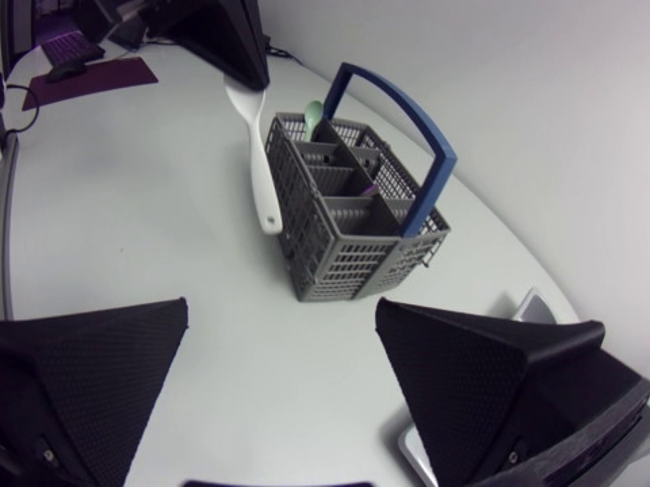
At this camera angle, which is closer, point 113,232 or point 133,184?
point 113,232

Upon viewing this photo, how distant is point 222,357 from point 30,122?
1.967 feet

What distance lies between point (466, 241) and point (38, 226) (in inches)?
27.00

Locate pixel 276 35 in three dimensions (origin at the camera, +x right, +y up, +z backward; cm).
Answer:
(-16.8, 82.6, -101.4)

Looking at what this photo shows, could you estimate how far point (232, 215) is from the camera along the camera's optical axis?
38.8cm

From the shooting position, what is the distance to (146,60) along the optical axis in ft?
2.199

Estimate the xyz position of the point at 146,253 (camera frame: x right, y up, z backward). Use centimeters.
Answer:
(-19.9, -1.3, -30.5)

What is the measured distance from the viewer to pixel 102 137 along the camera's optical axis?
15.82 inches

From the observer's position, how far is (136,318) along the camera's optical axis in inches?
2.52

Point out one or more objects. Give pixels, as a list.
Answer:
- white utensil (259,156)
- basket (359,230)

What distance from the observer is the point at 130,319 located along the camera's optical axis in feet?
0.201

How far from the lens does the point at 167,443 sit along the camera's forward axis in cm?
19.4

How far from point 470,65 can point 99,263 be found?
32.33 inches

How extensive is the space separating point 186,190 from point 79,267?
7.26 inches

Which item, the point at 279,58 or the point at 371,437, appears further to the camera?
the point at 279,58

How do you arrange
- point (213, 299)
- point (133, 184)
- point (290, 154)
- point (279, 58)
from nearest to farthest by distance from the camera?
point (213, 299)
point (290, 154)
point (133, 184)
point (279, 58)

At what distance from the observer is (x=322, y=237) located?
27.2 cm

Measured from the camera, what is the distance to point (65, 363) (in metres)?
0.038
